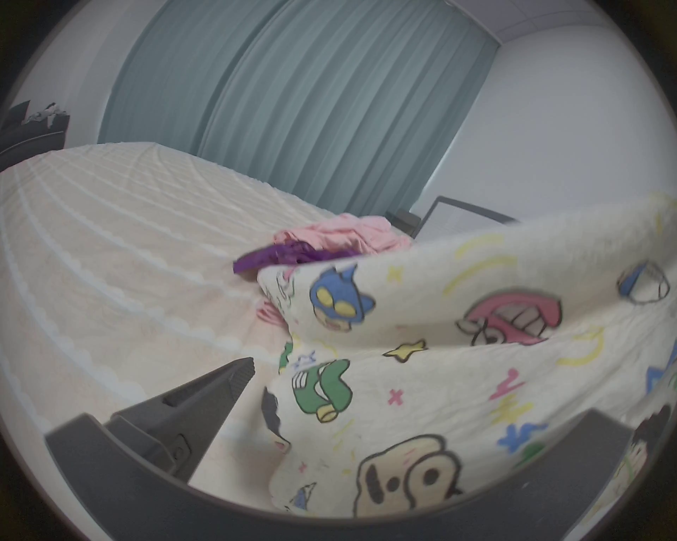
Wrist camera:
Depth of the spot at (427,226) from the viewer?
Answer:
111.9 cm
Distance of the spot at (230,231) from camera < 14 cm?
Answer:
No
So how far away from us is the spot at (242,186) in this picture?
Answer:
65.8 cm
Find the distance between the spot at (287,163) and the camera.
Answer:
117.2 cm
